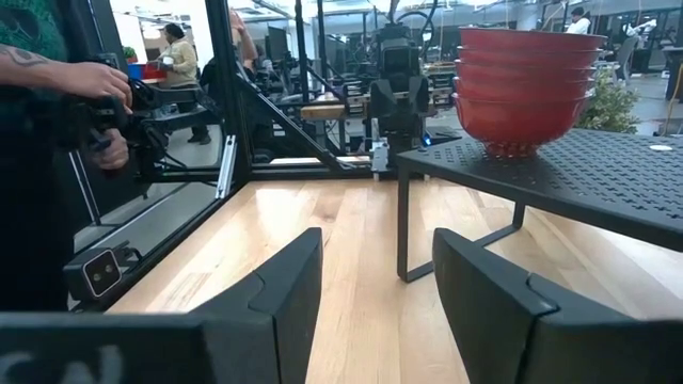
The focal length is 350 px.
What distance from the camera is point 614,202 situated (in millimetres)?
229

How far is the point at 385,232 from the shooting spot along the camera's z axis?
1.735ft

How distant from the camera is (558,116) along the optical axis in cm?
29.5

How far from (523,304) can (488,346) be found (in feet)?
0.056

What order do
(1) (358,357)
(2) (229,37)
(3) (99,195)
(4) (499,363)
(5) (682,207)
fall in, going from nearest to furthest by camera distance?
1. (4) (499,363)
2. (5) (682,207)
3. (1) (358,357)
4. (2) (229,37)
5. (3) (99,195)

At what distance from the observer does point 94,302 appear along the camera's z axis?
403mm

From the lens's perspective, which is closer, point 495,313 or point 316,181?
point 495,313

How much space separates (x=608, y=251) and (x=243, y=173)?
685 mm

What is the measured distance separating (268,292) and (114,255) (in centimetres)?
46.1

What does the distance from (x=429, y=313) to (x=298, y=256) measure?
0.317 m

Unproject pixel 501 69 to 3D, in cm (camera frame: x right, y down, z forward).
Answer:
(13.6, -10.3, 29.2)

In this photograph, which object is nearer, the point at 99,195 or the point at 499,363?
the point at 499,363

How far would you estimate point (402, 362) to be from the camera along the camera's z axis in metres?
0.304

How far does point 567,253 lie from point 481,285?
17.84 inches

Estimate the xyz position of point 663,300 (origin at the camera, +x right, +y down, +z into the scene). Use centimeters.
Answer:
(33.2, 11.0, 35.3)

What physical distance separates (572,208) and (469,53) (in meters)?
0.164

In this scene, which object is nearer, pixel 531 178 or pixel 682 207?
pixel 682 207

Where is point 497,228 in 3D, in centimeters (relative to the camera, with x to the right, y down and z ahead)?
(22.9, 5.2, 50.2)

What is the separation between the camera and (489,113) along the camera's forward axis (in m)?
0.314

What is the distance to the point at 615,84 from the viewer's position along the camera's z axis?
743 millimetres

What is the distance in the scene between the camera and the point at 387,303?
37.8cm

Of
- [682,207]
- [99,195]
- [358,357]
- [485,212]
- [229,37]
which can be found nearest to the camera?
[682,207]

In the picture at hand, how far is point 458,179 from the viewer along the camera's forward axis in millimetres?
310
